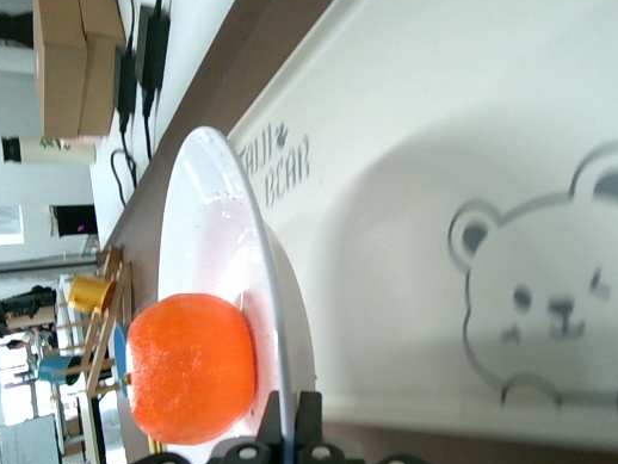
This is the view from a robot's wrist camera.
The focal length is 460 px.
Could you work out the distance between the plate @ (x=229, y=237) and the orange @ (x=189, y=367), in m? around 0.064 m
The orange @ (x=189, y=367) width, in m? around 0.059 m
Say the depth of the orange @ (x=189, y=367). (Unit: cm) around 19.8 cm
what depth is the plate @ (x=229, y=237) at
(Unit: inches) around 8.9 in
